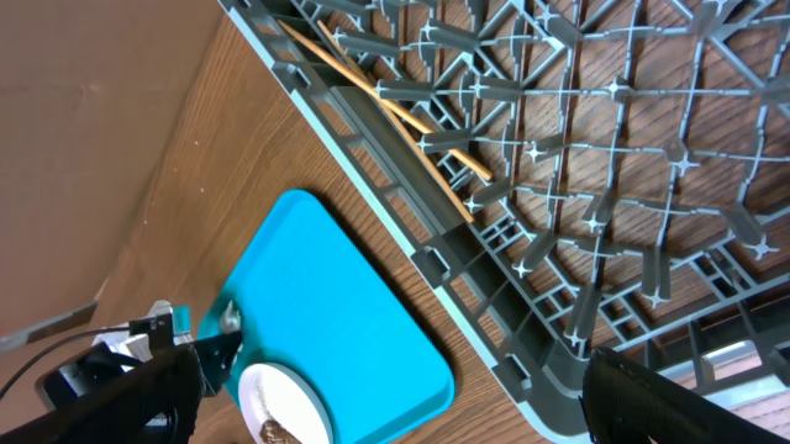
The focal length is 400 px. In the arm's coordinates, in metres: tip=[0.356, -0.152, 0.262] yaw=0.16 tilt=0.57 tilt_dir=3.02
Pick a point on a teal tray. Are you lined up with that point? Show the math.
Teal tray: pixel (327, 322)
Where the gripper would land: (571, 185)
Offset right in the picture ~ -0.265 m
Offset up in the picture ~ -0.204 m
Picture right, in the arm's axes = (cos(yaw), sin(yaw)) = (cos(0.16), sin(0.16)) = (0.987, 0.159)
Picture up, in the arm's axes = (-sin(yaw), cos(yaw)) = (-0.159, 0.987)
Move = offset right * picture right + offset up * picture up = -0.265 * (0.987, 0.159) + (-0.204) * (-0.159, 0.987) = (-0.229, -0.243) m
New position = tip + move = (0.356, -0.152) + (-0.229, -0.243) = (0.127, -0.395) m
Distance to move = sqrt((-0.229)**2 + (-0.243)**2) = 0.334 m
Lined up (within 0.02 m)? 0.334 >= 0.02, so no
